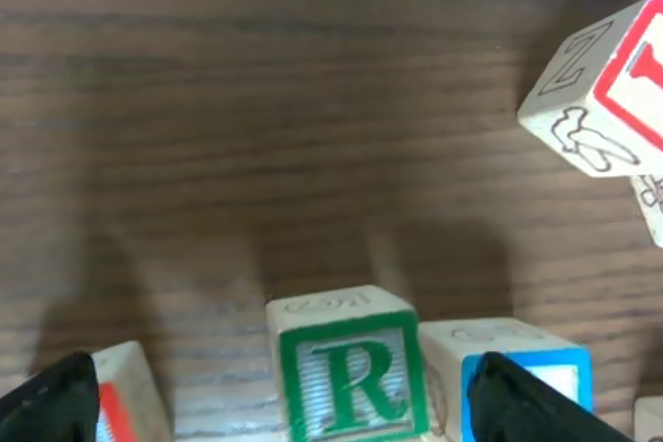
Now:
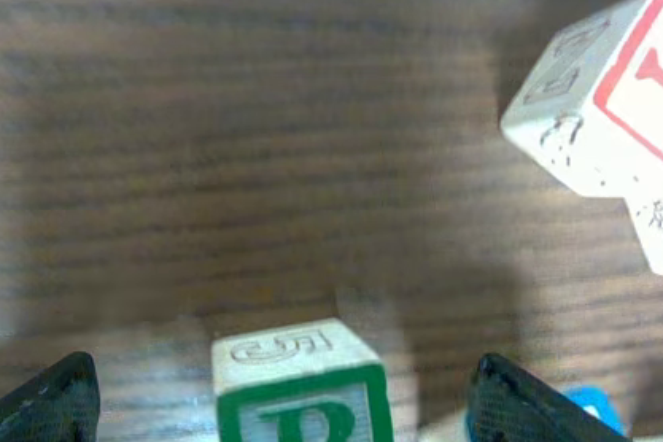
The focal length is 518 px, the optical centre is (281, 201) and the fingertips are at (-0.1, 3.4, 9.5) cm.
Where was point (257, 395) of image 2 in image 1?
[309, 336]
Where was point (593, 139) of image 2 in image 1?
[597, 126]
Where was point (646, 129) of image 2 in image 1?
[643, 117]
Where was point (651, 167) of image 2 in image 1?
[648, 152]
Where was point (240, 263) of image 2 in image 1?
[288, 236]
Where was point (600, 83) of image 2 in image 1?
[600, 77]
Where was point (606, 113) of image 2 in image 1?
[607, 104]
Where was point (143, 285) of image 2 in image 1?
[205, 253]
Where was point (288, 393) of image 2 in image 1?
[336, 334]
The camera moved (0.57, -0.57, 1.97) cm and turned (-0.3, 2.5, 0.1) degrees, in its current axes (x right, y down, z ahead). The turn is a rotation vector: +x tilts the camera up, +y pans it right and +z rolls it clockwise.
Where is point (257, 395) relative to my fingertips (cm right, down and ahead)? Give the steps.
Match in image 1: (309, 336)
Lens distortion: small
Corrected for the turn = (309, 336) rotated by (0.3, -2.5, -0.1) degrees = (287, 333)
Disparity in y = 333 - 395 = -62 px
Pixels from centre = 333 - 201 = 132 px
Depth = (focal length * move down - pixels from centre * move ahead) / disparity = (518 * (-0.57) - 132 * 1.97) / (-62) = (-295.26 - 260.04) / (-62) = -555.3 / (-62) = 9.0 cm
Right of the camera = (x - centre x) * depth / focal length = (257 - 281) * 9.0 / 518 = -0.4 cm
Down from the camera = (y - centre y) * depth / focal length = (395 - 201) * 9.0 / 518 = 3.4 cm
Offset = (right, down, depth) - fingertips = (-0.4, 3.4, 9.0) - (-0.1, 3.4, 9.5) = (-0.3, 0.0, -0.5) cm
Is that point where the fingertips would close? yes
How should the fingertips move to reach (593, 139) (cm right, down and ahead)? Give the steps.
Match in image 1: (597, 126)
Lens distortion: small
Corrected for the turn = (597, 126) rotated by (0.3, -2.5, -0.1) degrees = (567, 125)
Disparity in x = 567 - 593 = -26 px
Pixels from centre = 567 - 281 = 286 px
Depth = (focal length * move right - pixels from centre * move ahead) / disparity = (518 * 0.57 - 286 * 1.97) / (-26) = (295.26 - 563.42) / (-26) = -268.16 / (-26) = 10.3 cm
Right of the camera = (x - centre x) * depth / focal length = (593 - 281) * 10.3 / 518 = 6.2 cm
Down from the camera = (y - centre y) * depth / focal length = (139 - 201) * 10.3 / 518 = -1.2 cm
Offset = (right, down, depth) - fingertips = (6.2, -1.2, 10.3) - (-0.1, 3.4, 9.5) = (6.3, -4.6, 0.8) cm
Is that point where the fingertips would close? no
